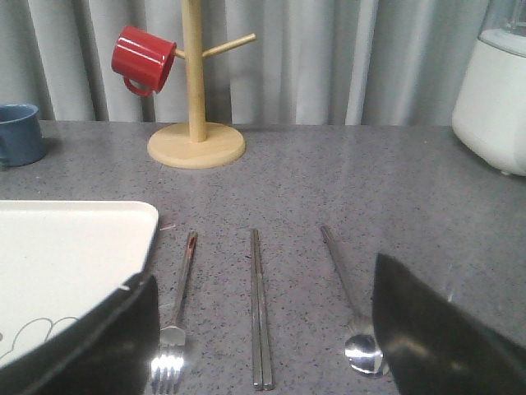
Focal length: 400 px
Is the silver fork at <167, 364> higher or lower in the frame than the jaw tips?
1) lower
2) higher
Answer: 1
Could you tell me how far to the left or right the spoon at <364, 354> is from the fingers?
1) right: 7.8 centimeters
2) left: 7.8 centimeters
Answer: 1
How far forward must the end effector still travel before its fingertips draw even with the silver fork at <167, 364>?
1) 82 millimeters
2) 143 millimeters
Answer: 2
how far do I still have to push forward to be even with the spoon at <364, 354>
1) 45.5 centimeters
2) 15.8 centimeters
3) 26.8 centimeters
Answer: 2
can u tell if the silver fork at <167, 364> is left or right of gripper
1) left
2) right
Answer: 1
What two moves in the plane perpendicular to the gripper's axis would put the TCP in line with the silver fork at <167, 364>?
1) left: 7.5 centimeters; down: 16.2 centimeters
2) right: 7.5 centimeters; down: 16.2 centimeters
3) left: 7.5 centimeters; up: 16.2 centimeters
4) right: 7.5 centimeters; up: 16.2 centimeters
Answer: 1
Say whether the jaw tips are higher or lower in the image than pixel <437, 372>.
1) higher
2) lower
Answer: 1
